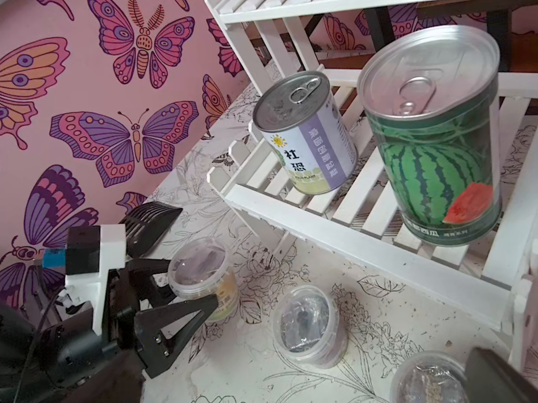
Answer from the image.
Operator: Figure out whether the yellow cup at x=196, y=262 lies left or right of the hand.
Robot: left
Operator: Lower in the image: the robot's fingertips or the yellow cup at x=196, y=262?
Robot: the robot's fingertips
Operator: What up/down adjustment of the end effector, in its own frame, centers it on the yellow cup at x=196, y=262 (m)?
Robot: down by 0.156
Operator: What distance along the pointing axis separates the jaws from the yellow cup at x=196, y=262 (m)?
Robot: 0.232
